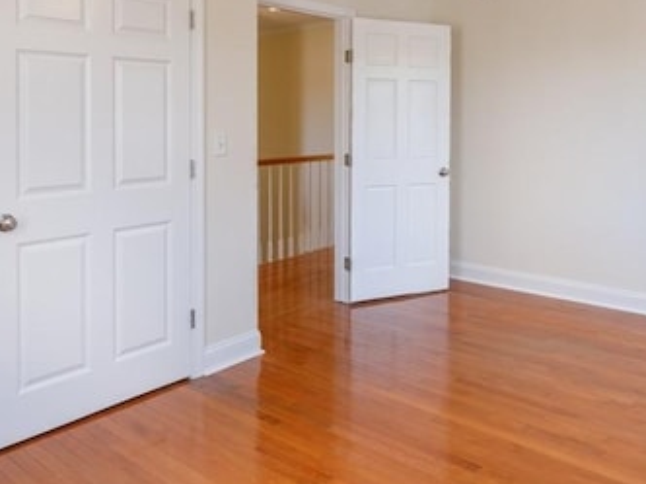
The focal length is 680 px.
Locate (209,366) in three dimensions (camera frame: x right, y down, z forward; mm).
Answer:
(-586, 651, 3701)

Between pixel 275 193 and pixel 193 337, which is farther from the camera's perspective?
pixel 275 193

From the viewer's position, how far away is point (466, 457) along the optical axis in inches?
106

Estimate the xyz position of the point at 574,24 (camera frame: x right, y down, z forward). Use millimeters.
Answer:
(1807, -1562, 4692)

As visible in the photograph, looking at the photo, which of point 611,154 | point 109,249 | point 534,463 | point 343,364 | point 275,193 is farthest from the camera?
point 275,193

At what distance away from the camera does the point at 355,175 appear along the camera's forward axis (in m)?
4.90

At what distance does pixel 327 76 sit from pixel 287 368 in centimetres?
493

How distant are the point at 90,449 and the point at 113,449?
95 millimetres

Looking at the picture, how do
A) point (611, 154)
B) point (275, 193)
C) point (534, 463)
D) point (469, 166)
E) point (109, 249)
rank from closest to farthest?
point (534, 463) → point (109, 249) → point (611, 154) → point (469, 166) → point (275, 193)

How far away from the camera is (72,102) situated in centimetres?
300

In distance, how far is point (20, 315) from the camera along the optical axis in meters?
2.93

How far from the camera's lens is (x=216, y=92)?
141 inches

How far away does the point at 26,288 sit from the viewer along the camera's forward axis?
294 centimetres

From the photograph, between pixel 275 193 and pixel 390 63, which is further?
pixel 275 193

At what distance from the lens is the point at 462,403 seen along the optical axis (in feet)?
10.5

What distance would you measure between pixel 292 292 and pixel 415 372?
1.93m

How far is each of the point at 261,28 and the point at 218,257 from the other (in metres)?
5.23

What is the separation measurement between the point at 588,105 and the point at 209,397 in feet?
10.7

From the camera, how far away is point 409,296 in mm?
5185

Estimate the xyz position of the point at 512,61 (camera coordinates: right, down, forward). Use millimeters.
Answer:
(1466, -1396, 5105)

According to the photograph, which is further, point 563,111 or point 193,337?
point 563,111

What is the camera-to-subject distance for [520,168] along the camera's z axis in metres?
5.16

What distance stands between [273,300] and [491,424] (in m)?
2.48
